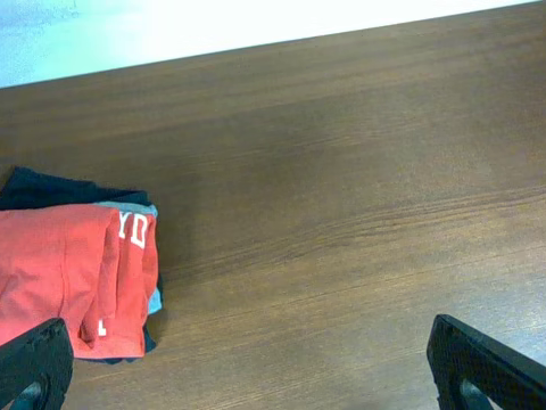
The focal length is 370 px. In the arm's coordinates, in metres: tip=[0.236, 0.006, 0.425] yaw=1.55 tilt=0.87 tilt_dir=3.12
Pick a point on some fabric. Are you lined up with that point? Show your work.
Fabric: pixel (5, 267)
Spot straight below the gripper: (246, 362)
Error right in the image ≈ -0.275 m
Error up in the image ≈ 0.092 m
Image right, in the arm's axes = (cos(yaw), sin(yaw)) = (cos(1.55), sin(1.55)) = (0.021, 1.000)
Image up, in the arm's axes = (-sin(yaw), cos(yaw)) = (-1.000, 0.021)
Move = error right * image right + error up * image up = -0.275 * (0.021, 1.000) + 0.092 * (-1.000, 0.021) = (-0.098, -0.273) m
Goal = tip + move = (0.236, 0.006) + (-0.098, -0.273) = (0.138, -0.267) m
Distance to move = sqrt((-0.098)^2 + (-0.273)^2) = 0.290 m
Lined up (within 0.02 m)? 0.290 >= 0.02, so no
